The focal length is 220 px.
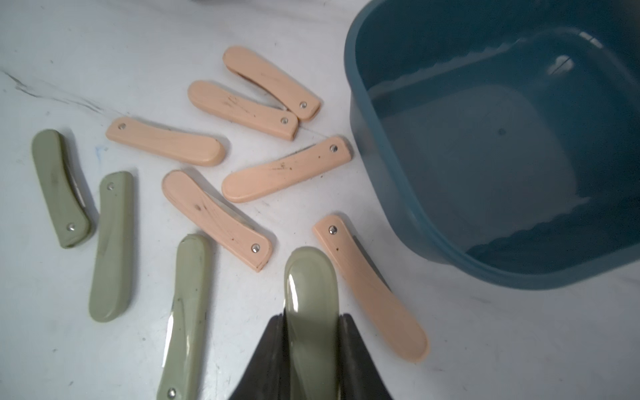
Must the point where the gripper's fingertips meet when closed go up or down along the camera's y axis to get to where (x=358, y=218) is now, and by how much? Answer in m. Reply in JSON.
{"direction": "up", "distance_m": 0.038}

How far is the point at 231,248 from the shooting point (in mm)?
153

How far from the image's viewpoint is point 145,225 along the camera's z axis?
16.9 cm

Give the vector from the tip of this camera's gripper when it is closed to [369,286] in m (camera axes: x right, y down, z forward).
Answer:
(0.036, 0.001, 0.047)

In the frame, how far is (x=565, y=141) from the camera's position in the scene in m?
0.169

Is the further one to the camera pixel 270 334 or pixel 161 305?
pixel 161 305

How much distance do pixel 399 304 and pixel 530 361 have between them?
0.282 ft

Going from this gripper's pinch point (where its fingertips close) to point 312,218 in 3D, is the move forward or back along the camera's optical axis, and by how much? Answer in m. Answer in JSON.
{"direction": "forward", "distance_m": 0.069}

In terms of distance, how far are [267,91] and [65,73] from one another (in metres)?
0.196

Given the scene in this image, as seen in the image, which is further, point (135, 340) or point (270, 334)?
point (135, 340)

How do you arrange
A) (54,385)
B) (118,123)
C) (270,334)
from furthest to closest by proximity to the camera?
(118,123)
(54,385)
(270,334)

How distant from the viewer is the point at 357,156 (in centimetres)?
17.5

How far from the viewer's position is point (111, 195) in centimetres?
16.7

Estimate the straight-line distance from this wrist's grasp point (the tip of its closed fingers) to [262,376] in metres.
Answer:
0.035

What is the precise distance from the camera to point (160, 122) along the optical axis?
7.57 inches

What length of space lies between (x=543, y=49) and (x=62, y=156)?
0.405 m

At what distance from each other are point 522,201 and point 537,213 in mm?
11

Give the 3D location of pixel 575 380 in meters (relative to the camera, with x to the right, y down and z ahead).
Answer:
(0.158, 0.100, 0.133)

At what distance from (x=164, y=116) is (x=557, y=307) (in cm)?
31.8

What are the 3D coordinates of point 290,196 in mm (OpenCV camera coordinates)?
(-16, -2, 170)

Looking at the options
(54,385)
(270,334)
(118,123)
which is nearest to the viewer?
(270,334)

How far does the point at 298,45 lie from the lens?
0.682ft

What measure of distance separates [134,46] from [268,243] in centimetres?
22.7

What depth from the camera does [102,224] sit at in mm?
161

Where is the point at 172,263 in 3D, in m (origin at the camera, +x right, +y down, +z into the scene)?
(-0.100, 0.043, 0.161)

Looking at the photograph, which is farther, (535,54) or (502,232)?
(535,54)

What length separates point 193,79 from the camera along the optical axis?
203mm
